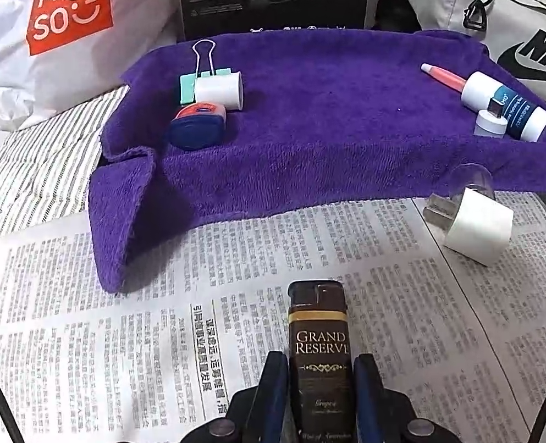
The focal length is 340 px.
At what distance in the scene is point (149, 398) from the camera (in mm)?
112

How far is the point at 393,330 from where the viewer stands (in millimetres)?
126

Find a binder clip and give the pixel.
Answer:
[202, 73]

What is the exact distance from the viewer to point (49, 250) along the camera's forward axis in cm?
16.6

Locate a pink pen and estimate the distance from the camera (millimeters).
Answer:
(444, 76), 275 millimeters

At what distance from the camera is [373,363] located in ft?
0.334

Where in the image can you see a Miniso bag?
(67, 7)

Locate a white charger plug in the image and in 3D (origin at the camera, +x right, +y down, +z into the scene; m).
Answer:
(476,225), at (0.091, -0.001, 0.133)

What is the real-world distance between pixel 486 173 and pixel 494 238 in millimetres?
46

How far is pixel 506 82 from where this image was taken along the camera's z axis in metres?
0.248

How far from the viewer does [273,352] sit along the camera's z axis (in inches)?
4.56

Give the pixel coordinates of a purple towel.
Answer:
(325, 139)

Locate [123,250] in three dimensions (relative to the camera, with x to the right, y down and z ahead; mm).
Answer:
(-63, 10, 133)

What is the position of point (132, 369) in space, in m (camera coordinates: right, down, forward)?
(-0.060, 0.057, 0.121)

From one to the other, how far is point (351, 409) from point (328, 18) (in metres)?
0.390

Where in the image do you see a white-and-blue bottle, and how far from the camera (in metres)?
[507, 104], 0.206 metres

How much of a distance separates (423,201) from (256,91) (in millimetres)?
161

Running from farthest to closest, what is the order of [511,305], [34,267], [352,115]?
[352,115] > [34,267] > [511,305]

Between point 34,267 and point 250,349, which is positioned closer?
point 250,349

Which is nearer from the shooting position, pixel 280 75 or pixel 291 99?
pixel 291 99

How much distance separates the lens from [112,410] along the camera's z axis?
0.109 meters

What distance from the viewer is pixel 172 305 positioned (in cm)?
14.1

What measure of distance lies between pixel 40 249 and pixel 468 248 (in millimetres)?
234
